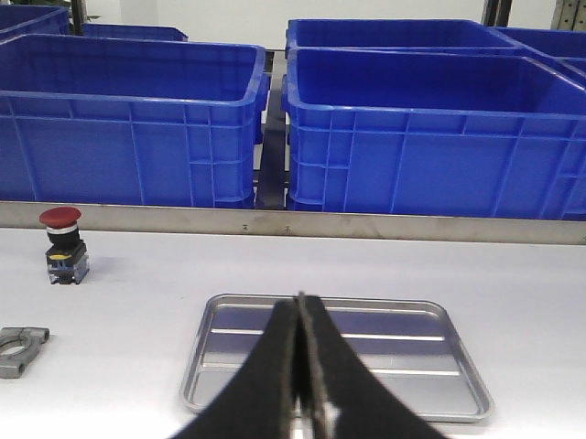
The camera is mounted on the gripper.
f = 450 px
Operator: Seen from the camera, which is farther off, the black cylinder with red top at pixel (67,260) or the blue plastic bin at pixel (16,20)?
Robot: the blue plastic bin
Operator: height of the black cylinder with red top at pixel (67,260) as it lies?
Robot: 76 millimeters
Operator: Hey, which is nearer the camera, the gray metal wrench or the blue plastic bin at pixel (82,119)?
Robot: the gray metal wrench
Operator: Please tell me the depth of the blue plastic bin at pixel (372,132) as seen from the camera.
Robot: 547 millimeters
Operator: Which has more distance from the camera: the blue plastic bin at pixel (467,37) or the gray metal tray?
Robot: the blue plastic bin
